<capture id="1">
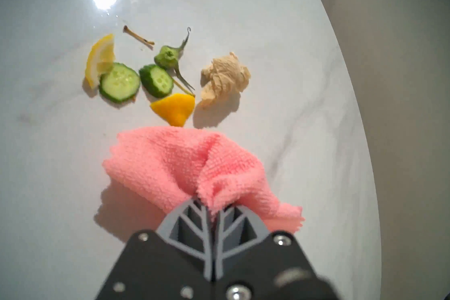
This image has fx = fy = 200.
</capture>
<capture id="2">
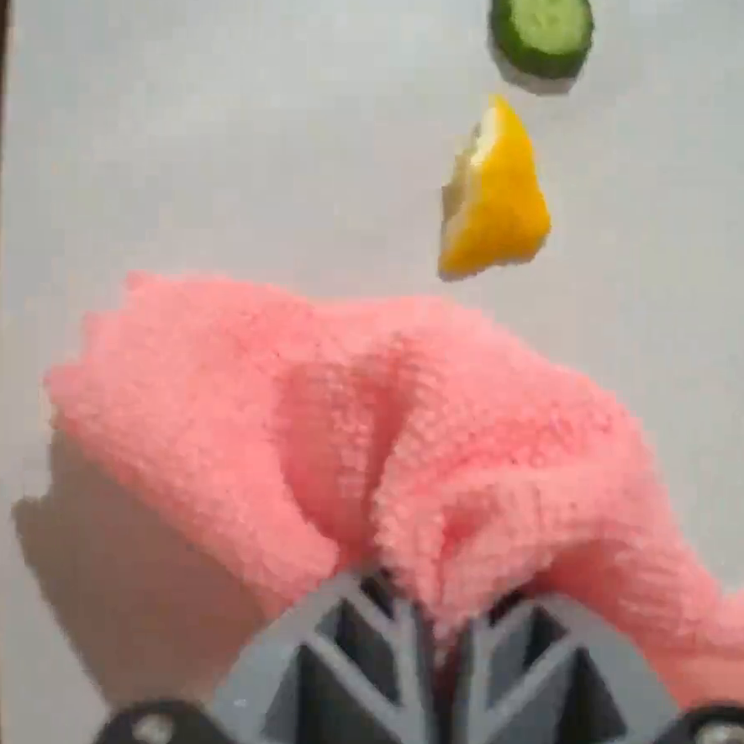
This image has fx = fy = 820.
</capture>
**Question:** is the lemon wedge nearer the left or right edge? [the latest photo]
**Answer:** right

